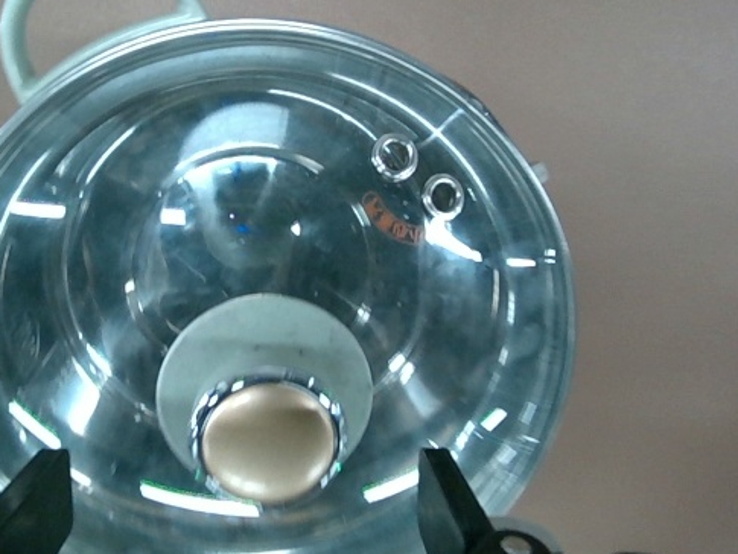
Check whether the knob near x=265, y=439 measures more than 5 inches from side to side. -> no
